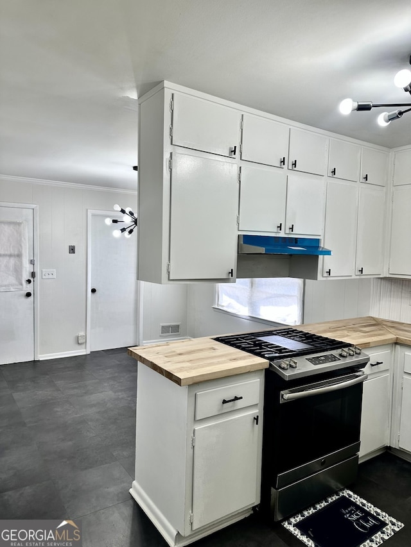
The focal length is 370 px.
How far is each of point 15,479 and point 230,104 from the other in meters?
2.84

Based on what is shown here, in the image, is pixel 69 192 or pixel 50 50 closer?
pixel 50 50

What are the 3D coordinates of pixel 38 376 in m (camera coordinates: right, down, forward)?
(-2.02, 1.25, 4.52)

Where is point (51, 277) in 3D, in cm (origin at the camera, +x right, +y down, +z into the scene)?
(-214, 6, 518)

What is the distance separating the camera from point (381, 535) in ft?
6.65

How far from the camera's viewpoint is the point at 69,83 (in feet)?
6.98

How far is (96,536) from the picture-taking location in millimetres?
1979

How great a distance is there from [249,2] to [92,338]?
5014mm

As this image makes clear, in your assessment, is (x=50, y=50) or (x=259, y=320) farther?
(x=259, y=320)

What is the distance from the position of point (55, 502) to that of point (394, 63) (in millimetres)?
3064

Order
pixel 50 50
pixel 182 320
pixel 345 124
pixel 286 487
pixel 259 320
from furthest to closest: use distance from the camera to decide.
pixel 182 320 > pixel 259 320 > pixel 345 124 > pixel 286 487 > pixel 50 50

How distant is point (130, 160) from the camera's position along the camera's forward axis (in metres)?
3.87

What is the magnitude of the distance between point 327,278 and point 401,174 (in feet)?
3.89

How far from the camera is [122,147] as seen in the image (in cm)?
341

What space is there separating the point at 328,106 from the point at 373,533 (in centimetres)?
253

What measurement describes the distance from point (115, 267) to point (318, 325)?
3.52m

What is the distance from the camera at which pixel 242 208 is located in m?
2.48

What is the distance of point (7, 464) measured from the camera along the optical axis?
2662mm

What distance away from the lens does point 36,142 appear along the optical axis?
10.7 ft

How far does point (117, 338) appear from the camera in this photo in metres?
5.85

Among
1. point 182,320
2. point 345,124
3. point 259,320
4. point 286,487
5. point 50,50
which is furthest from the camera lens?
point 182,320

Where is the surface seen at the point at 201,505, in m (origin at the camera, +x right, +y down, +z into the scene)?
(-0.02, 1.19, 1.91)

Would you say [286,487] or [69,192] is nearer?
[286,487]
